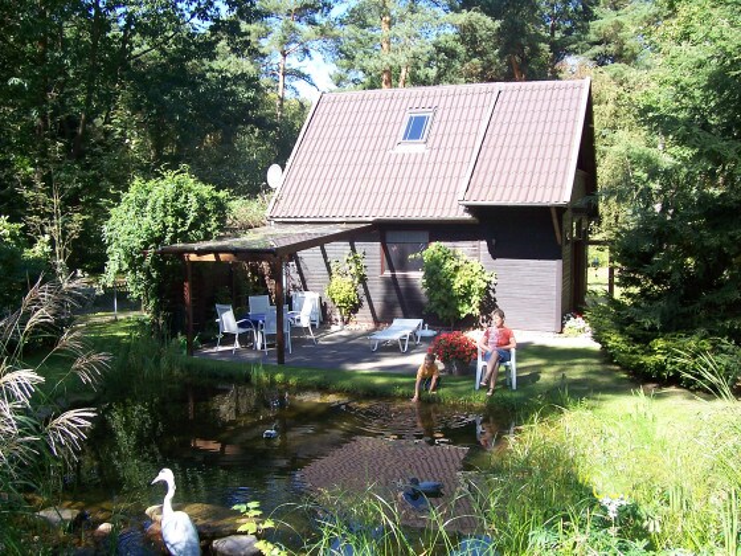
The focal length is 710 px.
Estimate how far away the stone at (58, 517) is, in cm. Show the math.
Edge pixels: (35, 514), (75, 518)
Physical size ≈ 34.6 cm
Size in the image = √((75 − 35)² + (518 − 514)²) = 40 px
Depth = focal length × physical size / size in the image = 710 × 34.6 / 40 = 614.1 cm
